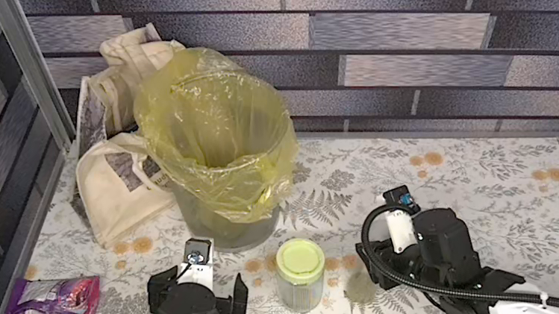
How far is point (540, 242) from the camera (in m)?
1.058
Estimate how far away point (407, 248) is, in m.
0.793
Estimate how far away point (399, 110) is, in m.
1.234
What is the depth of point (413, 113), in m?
1.240
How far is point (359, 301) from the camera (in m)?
0.969
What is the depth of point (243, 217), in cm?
90.6
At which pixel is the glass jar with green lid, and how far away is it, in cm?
(302, 262), 87.3 cm
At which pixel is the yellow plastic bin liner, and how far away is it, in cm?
(217, 130), 102.2 cm
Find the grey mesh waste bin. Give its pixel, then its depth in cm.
(218, 231), 104.2 cm
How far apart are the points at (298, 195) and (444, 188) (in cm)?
31.0
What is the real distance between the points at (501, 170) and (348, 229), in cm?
37.4
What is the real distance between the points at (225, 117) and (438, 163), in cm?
48.3
